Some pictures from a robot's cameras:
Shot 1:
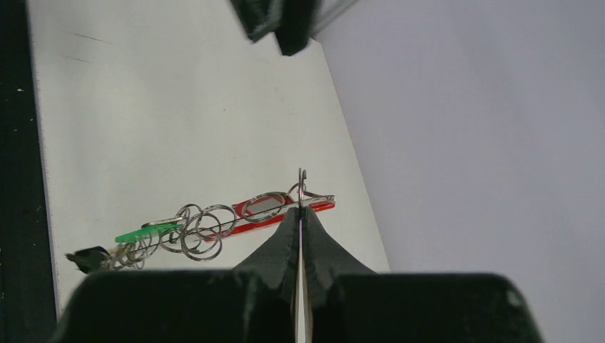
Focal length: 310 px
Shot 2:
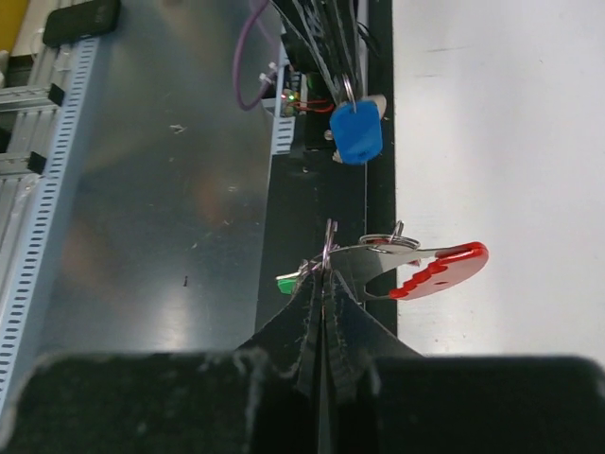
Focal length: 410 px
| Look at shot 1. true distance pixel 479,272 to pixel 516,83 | 406 mm. |
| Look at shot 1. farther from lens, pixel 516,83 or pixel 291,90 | Pixel 291,90. |
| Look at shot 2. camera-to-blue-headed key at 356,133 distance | 184 mm. |
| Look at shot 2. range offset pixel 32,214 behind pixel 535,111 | 159 mm. |
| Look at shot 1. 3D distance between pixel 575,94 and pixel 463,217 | 312 mm. |
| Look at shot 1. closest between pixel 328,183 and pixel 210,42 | Pixel 210,42. |
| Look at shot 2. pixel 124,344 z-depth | 529 mm. |
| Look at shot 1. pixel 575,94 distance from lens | 559 mm. |
